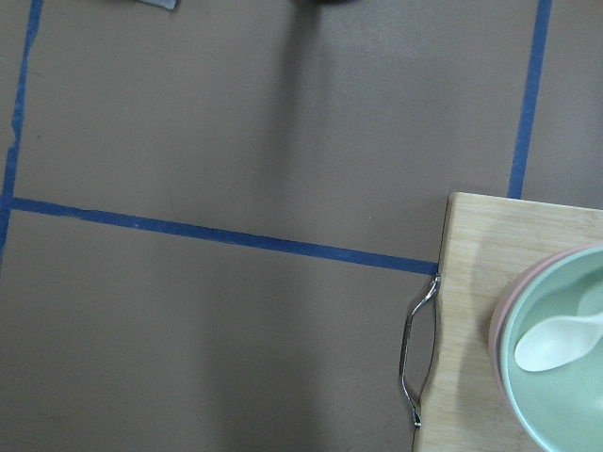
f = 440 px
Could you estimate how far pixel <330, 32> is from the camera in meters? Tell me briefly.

About 0.340 m from the camera.

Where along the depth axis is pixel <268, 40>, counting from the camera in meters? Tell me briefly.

I'd estimate 0.343 m.

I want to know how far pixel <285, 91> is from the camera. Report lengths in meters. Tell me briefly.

Maybe 0.342 m.

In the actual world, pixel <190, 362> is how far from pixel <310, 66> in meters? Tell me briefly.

Roughly 0.252 m in a straight line.

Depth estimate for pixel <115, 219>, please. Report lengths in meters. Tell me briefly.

I'd estimate 0.351 m.

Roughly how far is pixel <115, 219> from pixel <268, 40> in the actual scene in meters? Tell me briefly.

Best guess: 0.188 m.

